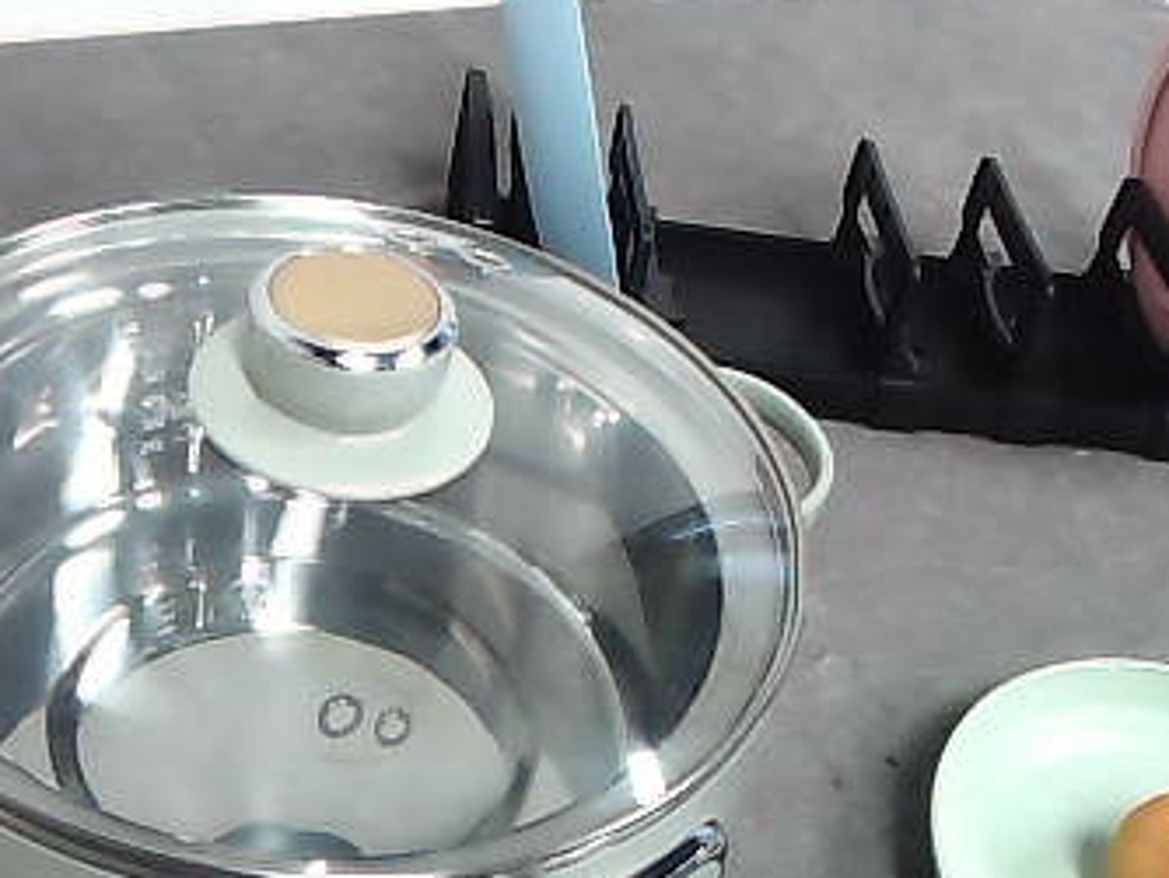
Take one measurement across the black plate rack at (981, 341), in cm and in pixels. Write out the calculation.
Real size ≈ 10.9 cm
Edges: (983, 434), (1016, 202)
Size in the image = √((1016 − 983)² + (434 − 202)²) = 234 px
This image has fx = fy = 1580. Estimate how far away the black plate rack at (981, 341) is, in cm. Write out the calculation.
Distance = focal length × real size / size in the image = 1580 × 10.9 / 234 = 73.6 cm
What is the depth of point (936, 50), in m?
1.008
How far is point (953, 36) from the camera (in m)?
1.032
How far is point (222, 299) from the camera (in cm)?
46.2
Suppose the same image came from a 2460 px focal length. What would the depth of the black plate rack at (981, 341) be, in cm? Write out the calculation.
Distance = focal length × real size / size in the image = 2460 × 10.9 / 234 = 114.6 cm
